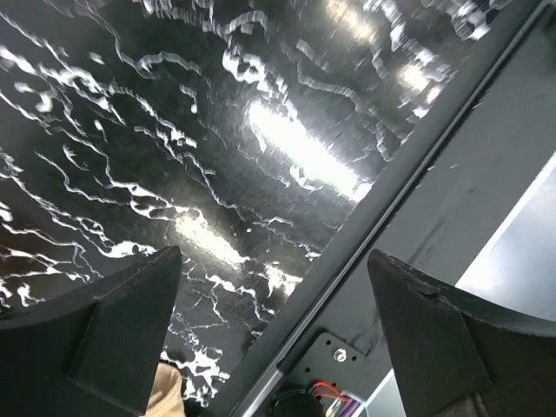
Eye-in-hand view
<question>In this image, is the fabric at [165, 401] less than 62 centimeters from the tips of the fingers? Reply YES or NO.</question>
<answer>YES.</answer>
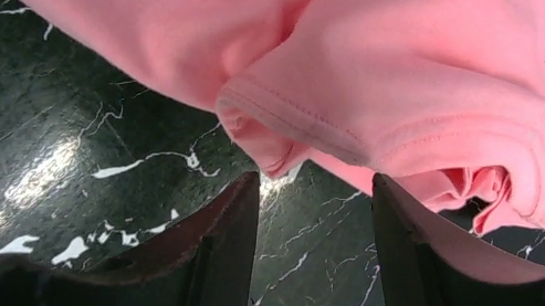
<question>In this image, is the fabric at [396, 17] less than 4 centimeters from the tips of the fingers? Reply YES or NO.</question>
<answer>NO.</answer>
